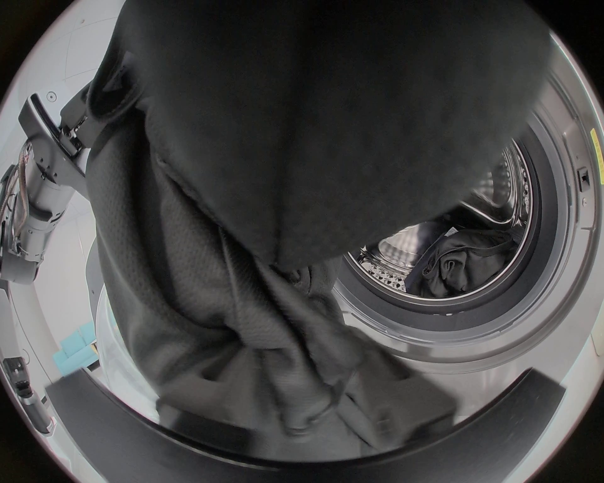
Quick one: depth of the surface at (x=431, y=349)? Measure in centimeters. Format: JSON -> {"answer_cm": 17.3}
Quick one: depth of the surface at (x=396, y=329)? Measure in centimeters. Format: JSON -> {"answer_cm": 19.9}
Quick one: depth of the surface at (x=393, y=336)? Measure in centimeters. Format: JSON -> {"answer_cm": 20.6}
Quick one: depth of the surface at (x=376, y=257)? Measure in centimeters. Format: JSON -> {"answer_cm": 49.6}
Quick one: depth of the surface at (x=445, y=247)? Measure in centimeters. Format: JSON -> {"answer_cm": 21.0}
